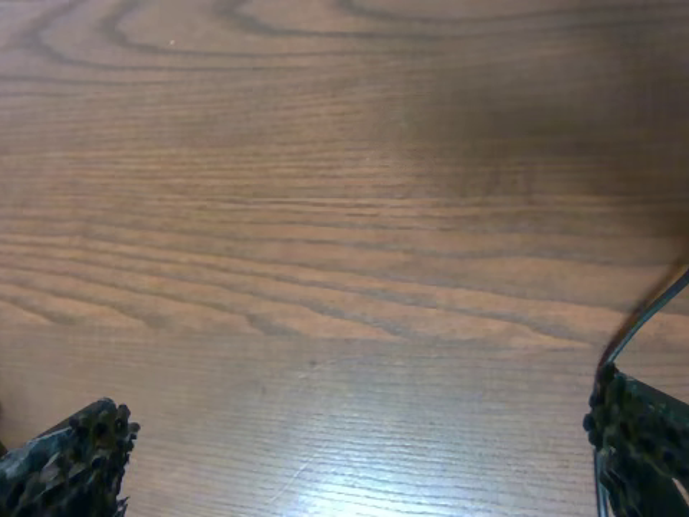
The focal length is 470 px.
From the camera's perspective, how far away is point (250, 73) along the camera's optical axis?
1.136 feet

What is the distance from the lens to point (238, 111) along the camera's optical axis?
1.126 feet

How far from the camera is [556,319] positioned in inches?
10.55

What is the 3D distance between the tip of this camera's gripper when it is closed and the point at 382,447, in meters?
0.20

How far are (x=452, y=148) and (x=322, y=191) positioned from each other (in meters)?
0.09

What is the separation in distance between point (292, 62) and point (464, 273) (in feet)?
0.64

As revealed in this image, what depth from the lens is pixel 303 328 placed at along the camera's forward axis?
30.4cm

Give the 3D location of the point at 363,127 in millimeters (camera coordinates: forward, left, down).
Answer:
(316, -13, -89)

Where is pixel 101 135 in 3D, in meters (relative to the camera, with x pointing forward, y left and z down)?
(0.372, 0.197, -0.099)

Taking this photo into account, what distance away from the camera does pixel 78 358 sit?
34.4 centimetres

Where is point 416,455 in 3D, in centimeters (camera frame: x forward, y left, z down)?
(27.5, -4.3, 11.6)

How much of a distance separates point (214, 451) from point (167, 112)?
0.25m

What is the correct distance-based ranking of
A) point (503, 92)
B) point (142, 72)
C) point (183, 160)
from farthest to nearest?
1. point (142, 72)
2. point (183, 160)
3. point (503, 92)

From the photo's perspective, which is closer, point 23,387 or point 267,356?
point 267,356

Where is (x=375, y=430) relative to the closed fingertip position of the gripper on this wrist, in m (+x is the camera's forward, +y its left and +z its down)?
(0.188, -0.020, 0.070)

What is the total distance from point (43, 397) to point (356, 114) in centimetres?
31.2

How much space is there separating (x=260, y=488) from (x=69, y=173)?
0.29m

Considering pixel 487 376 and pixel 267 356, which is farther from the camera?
pixel 267 356

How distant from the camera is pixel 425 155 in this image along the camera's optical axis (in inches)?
11.91

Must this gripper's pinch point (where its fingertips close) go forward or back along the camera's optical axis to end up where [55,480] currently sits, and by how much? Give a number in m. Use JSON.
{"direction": "back", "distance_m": 0.022}

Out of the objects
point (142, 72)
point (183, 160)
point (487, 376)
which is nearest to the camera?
point (487, 376)

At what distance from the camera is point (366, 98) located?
0.32 metres

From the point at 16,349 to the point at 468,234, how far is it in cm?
35.2

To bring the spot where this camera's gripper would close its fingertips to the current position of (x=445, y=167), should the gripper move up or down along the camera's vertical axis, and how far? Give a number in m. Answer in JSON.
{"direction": "up", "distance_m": 0.093}

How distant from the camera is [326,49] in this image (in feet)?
1.09

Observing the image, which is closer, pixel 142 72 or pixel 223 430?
pixel 223 430

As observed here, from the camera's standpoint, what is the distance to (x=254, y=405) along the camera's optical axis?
0.30 metres
